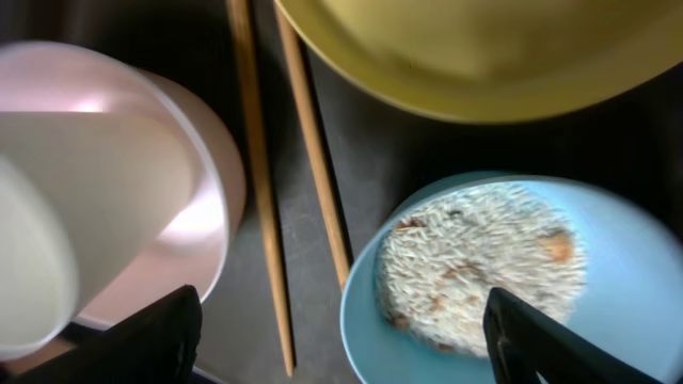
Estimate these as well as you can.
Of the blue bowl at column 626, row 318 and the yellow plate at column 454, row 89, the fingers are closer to the yellow plate.
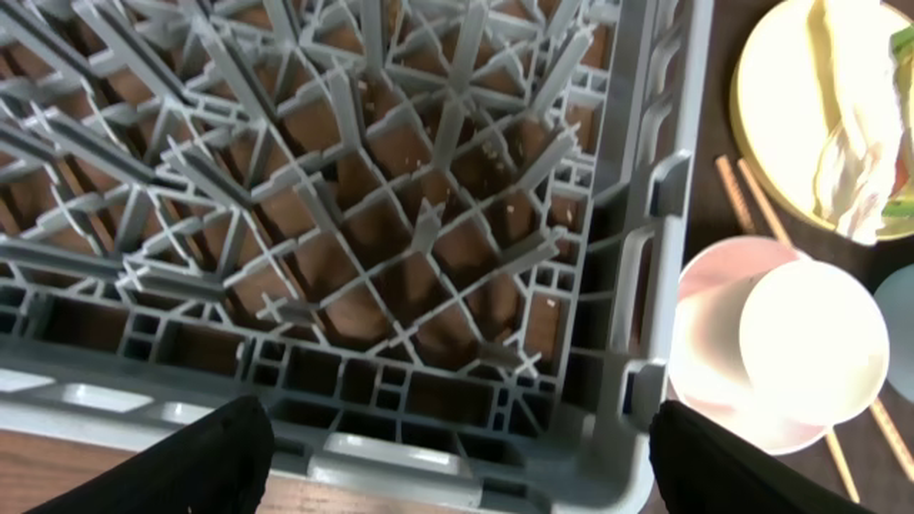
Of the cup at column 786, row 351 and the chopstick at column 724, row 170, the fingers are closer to the cup.
